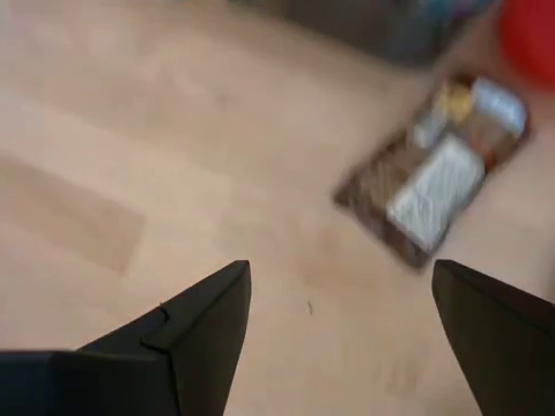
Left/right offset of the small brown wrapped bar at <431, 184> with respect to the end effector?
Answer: Right by 7.1 centimetres.
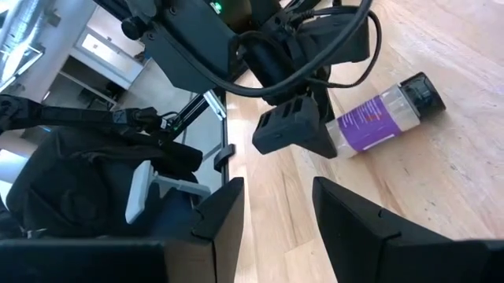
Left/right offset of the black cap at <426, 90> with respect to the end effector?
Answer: Right by 14.9 centimetres.
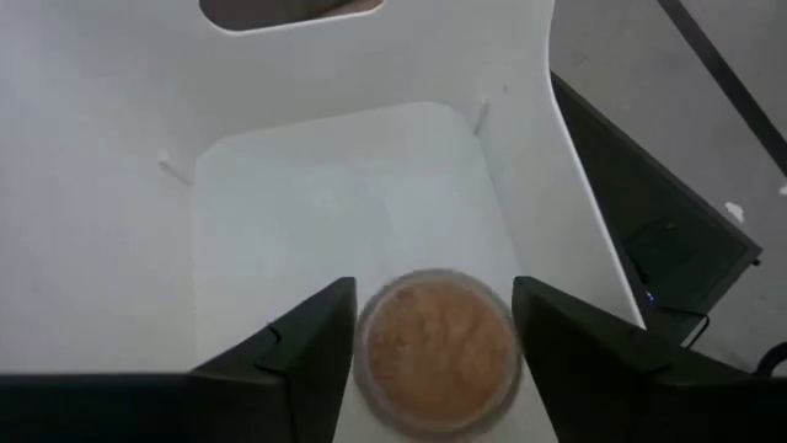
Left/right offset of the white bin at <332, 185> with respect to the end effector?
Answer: Left by 3.6 centimetres.
